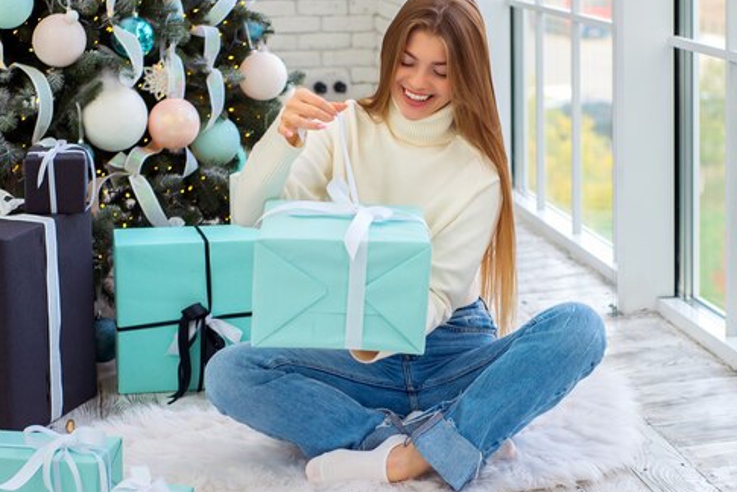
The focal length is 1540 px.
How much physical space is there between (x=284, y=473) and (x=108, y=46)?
50.9 inches

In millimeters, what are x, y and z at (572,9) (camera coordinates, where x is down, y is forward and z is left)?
(-704, 4602, -606)

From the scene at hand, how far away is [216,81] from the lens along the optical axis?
3.66 metres

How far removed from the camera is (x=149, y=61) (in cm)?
369

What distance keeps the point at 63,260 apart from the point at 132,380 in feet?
1.10

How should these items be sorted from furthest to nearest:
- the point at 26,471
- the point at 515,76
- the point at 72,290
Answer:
1. the point at 515,76
2. the point at 72,290
3. the point at 26,471

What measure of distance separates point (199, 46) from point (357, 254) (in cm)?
150

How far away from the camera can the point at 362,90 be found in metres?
6.04

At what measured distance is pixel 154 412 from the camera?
10.5ft

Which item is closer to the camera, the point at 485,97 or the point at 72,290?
the point at 485,97

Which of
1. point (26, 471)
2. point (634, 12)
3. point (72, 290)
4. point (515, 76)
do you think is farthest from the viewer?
point (515, 76)

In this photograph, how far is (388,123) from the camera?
2.80 meters

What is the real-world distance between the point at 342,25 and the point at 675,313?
2504mm

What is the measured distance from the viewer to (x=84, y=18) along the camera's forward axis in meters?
3.59

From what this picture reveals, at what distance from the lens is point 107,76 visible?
3569mm

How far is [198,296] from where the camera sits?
3.37 meters

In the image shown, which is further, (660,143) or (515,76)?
(515,76)

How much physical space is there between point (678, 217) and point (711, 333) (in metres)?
0.41

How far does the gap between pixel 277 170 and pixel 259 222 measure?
15 cm

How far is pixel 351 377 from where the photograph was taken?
2.83m

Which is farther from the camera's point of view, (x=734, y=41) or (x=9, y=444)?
(x=734, y=41)

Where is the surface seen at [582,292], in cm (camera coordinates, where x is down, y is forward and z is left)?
(13, 423, -59)

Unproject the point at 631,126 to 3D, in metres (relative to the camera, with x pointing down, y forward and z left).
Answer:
(-0.30, 3.87, -0.66)
